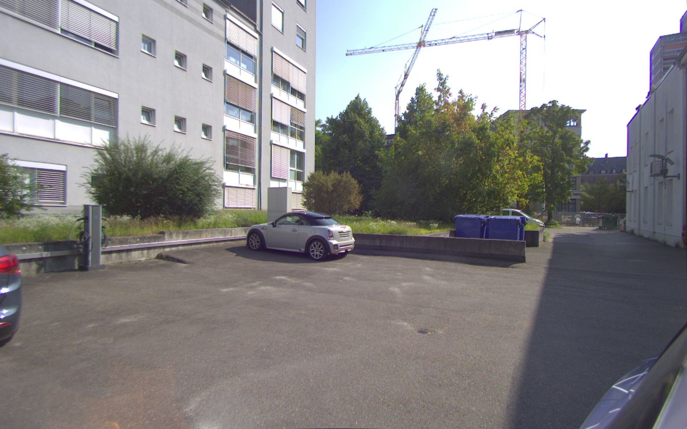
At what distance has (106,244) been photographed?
895cm

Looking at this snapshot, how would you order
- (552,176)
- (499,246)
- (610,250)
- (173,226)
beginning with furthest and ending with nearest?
(552,176) → (610,250) → (173,226) → (499,246)

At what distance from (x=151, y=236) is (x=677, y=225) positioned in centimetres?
2362

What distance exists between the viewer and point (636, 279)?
7613 mm

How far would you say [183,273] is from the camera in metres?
7.92

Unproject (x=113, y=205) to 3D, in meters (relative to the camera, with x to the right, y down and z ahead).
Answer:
(-6.75, -0.13, 10.62)

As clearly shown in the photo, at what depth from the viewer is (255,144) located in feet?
74.0

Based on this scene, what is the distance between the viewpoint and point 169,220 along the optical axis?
1303 cm

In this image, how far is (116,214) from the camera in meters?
11.7

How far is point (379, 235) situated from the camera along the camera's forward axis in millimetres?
12101

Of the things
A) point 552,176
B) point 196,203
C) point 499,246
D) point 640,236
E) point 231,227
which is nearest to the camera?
point 499,246

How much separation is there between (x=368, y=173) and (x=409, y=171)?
54.3ft

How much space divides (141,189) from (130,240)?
198 centimetres

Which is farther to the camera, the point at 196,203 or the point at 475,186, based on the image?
the point at 475,186

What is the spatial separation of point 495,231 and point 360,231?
5.88m

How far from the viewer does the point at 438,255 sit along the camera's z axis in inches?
415

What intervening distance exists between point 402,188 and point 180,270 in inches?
546

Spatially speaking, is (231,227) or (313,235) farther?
(231,227)

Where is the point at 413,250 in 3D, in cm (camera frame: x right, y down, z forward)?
(239, 125, 1143)

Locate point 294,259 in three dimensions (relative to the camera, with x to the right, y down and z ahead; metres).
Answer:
(-1.29, 1.37, 10.29)

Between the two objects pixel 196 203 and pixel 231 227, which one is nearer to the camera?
pixel 196 203

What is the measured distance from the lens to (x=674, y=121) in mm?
18727

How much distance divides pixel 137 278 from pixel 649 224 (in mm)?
29456
